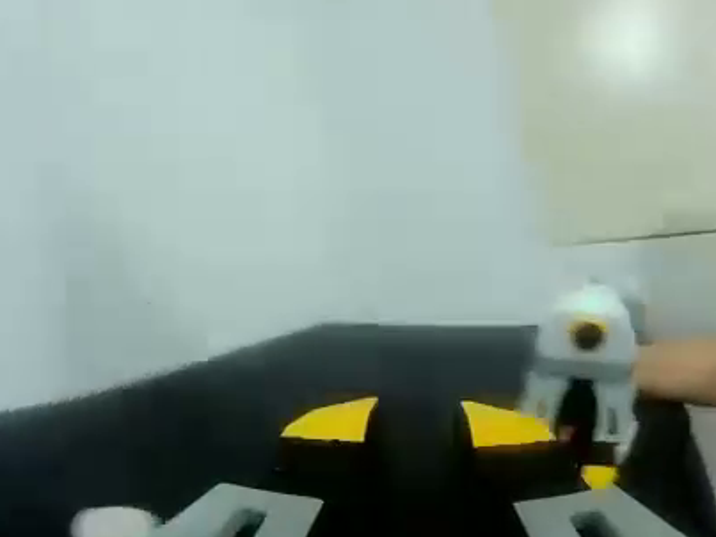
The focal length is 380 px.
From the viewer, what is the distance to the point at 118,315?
0.513m

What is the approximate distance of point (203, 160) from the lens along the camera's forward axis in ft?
2.143

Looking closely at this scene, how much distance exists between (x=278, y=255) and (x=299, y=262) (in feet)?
0.225

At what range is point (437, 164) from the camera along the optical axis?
28.60 inches

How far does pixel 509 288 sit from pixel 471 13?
1.911ft

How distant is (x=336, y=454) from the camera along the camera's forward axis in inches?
3.16

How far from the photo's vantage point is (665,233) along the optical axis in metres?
0.510

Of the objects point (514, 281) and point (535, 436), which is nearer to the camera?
point (535, 436)

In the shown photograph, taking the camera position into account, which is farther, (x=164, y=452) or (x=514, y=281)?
(x=514, y=281)

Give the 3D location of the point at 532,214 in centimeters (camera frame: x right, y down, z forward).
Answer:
(32.2, -9.8, 64.3)

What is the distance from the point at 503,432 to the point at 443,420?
0.968ft

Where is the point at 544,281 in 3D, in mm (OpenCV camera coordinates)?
(348, 31, 649)

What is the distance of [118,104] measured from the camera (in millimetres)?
489

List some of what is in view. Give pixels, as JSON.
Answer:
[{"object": "table", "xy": [105, 441]}]

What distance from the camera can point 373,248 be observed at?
0.834 metres

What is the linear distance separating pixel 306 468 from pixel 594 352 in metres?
0.238

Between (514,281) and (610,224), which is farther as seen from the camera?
(514,281)

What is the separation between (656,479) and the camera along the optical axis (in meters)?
0.168
